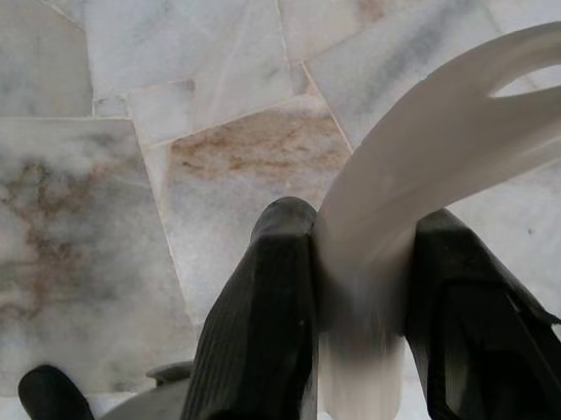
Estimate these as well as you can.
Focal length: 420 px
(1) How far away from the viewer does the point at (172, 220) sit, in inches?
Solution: Approx. 26.6 inches.
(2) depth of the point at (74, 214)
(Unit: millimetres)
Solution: Approx. 673 millimetres.
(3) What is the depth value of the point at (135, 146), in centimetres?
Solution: Approx. 67.8 centimetres.
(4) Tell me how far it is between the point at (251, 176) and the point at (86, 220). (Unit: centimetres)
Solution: Approx. 26.9 centimetres.
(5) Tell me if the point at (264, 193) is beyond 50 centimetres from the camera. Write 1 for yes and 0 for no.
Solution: 1
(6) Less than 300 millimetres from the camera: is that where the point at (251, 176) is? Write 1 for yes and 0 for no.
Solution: 0
